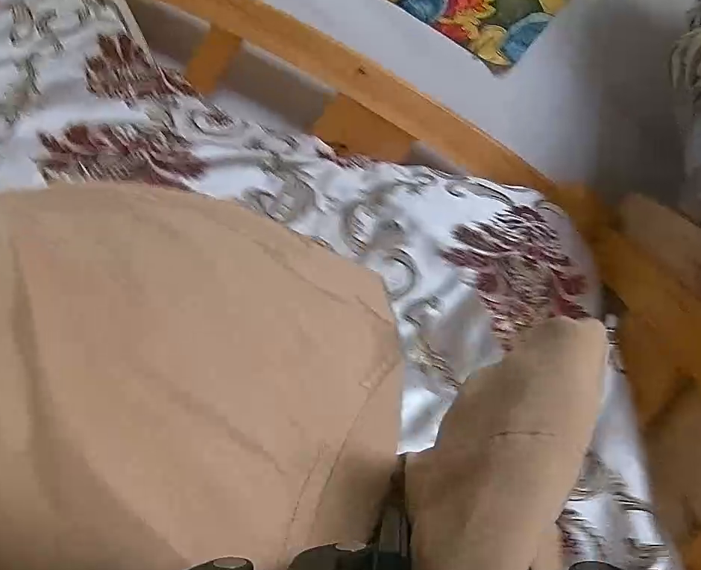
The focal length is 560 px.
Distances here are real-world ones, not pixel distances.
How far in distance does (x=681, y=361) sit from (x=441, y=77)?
0.483 m

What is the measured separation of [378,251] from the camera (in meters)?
0.476

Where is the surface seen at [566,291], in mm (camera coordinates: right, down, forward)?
(203, 2, 505)

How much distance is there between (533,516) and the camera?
7.0 cm

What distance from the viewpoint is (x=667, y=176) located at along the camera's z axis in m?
0.713

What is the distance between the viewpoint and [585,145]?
2.358ft

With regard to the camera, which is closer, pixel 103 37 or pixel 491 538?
pixel 491 538

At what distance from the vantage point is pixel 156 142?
50.2 centimetres

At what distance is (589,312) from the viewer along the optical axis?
0.510 m

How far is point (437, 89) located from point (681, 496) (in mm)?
577

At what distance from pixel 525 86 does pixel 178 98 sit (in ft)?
1.444

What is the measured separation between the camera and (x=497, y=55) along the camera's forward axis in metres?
0.695

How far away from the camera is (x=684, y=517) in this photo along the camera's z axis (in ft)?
1.072

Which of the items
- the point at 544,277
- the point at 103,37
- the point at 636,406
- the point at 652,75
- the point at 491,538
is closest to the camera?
the point at 491,538

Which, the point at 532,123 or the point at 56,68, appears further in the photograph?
the point at 532,123

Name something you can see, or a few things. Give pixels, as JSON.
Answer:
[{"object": "tan garment", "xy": [109, 363]}]

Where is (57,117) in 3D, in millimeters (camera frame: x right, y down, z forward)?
(-283, -172, 473)

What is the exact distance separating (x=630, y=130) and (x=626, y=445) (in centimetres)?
51.8
